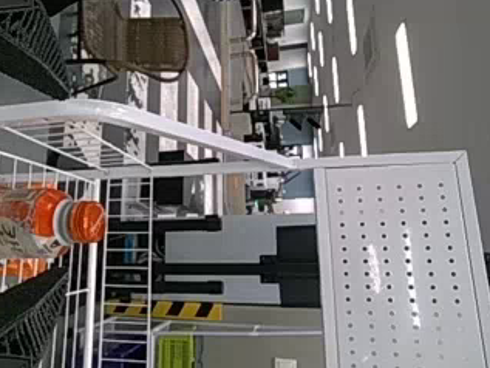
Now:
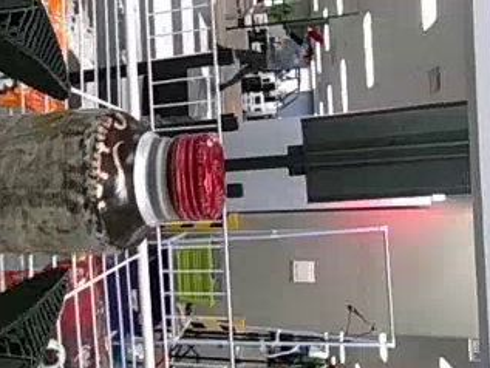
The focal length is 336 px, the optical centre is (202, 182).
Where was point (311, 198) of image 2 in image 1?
[283, 303]
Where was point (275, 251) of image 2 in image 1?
[257, 346]
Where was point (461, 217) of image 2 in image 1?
hidden
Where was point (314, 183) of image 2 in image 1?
[285, 289]
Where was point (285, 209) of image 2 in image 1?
[268, 303]
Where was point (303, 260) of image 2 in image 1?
[285, 358]
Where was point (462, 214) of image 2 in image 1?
hidden
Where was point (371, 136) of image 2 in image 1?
hidden
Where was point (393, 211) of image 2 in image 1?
hidden
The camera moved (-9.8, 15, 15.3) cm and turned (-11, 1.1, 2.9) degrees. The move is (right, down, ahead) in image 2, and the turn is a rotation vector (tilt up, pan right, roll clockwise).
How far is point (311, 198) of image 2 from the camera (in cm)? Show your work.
In image 1: (283, 303)
Lens distortion: small
With the camera's turn undone = (283, 303) rotated by (11, -1.1, -2.9) degrees = (277, 230)
Parallax in x = 277 - 311 = -34 px
Pixels from centre = 277 - 202 = 75 px
Depth = (focal length · move right - pixels from centre · move ahead) / parallax = (336 · (-9.8) - 75 · 15.3) / (-34) = (-3292.8 - 1147.5) / (-34) = -4440.3 / (-34) = 130.6 cm
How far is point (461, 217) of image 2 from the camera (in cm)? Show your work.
In image 1: hidden, so can't triangulate
Depth ≈ 175.6 cm
